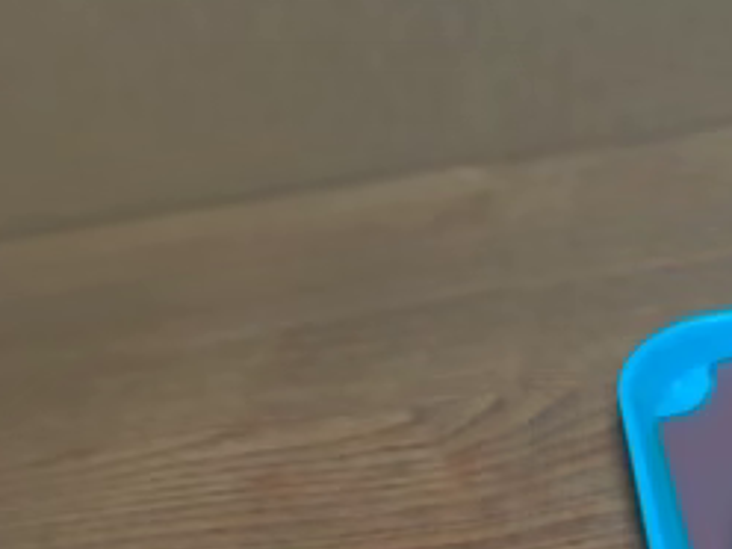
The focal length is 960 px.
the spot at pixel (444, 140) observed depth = 61.9 cm
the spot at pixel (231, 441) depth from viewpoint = 41.8 cm
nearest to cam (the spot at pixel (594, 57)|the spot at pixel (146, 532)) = the spot at pixel (146, 532)
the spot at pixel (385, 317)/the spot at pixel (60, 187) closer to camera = the spot at pixel (385, 317)
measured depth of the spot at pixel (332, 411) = 41.9 cm
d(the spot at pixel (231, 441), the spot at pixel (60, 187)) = 32.7 cm
